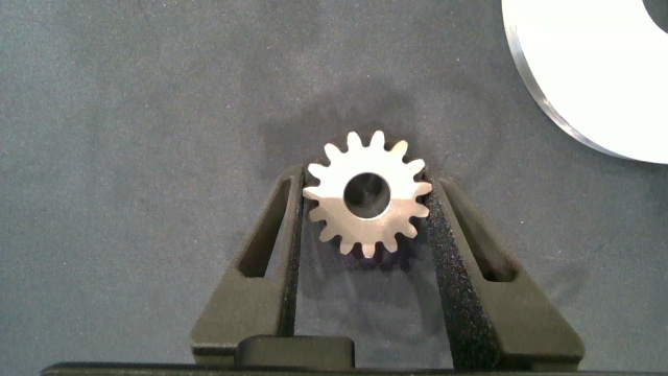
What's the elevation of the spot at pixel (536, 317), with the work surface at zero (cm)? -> 7.1
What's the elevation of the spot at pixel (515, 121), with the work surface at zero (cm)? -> 0.0
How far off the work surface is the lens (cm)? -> 13.3
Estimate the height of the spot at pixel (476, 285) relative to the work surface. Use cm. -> 6.4
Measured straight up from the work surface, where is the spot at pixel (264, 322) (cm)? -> 7.1
